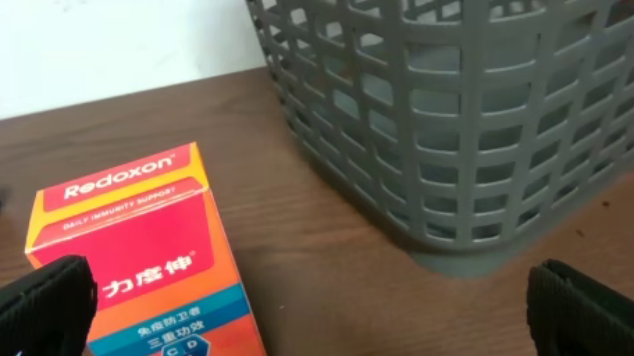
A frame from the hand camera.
Q1. Of the left or right border of the picture, which does the orange box at 131,217 sit away from?
A1. right

Q2. If the basket at 480,79 were pushed to the left in the image, would it end up nearer the photo's centre?
A2. yes

Q3. If a pan meant to centre the orange box at 131,217 went the right way but far too far, which edge of the view would the orange box at 131,217 drift toward, left or right?
A3. right

